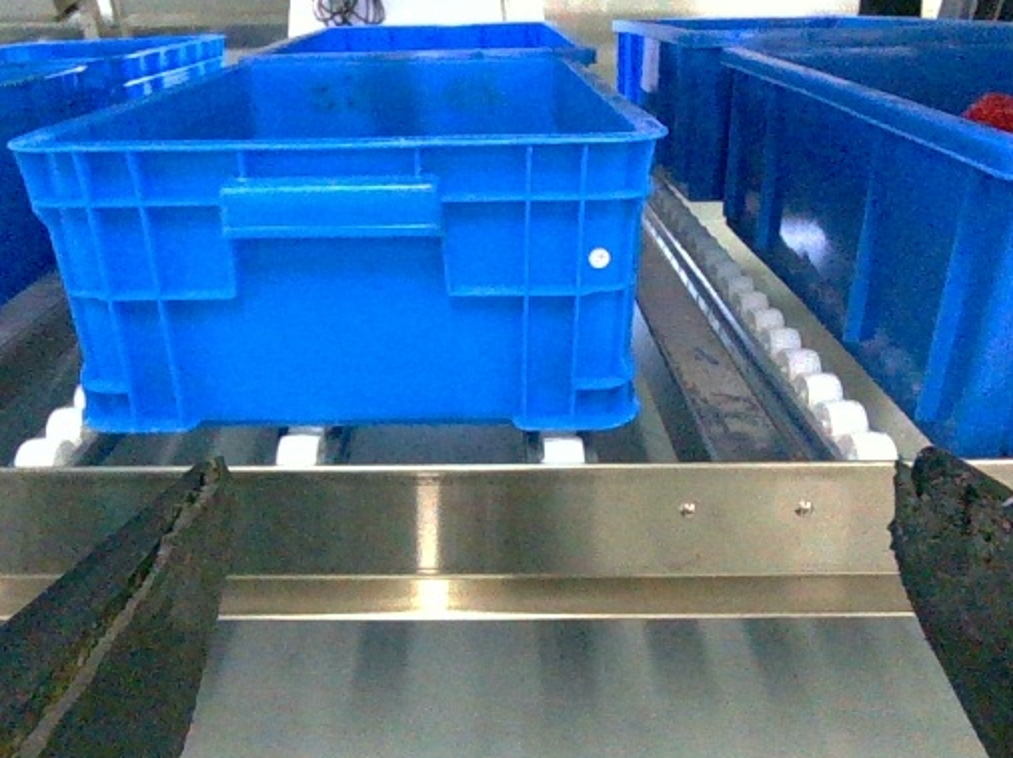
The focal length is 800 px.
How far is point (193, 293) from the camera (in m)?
0.403
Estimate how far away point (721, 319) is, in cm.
64.1
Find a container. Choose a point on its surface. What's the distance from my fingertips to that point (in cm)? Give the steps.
Where the fingertips would meet: pixel (531, 531), depth ~ 10.1 cm
Container: pixel (339, 253), depth ~ 39.2 cm
Ahead = object depth - fingertip depth = 39.2 - 10.1 = 29.1 cm
Right of the fingertips ~ -6.8 cm
Down from the fingertips ~ -7.1 cm
Straight-line distance = sqrt(ahead**2 + right**2 + down**2) = sqrt(29.1**2 + (-6.8)**2 + (-7.1)**2) = 30.7 cm
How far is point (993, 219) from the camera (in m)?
0.370
